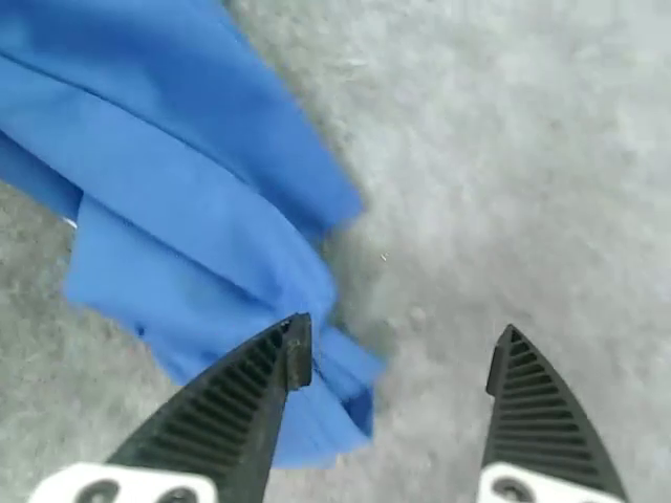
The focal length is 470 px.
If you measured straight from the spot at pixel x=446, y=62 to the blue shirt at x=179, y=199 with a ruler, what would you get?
0.123 m
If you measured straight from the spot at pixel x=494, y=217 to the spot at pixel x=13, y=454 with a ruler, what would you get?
0.239 m
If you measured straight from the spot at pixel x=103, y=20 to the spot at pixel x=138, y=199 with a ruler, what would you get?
0.066 m
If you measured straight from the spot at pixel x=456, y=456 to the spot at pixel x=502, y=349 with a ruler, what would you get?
0.148 m
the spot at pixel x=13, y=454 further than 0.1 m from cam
yes
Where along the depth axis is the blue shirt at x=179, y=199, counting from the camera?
0.190 m
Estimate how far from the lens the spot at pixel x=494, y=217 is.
0.213 m
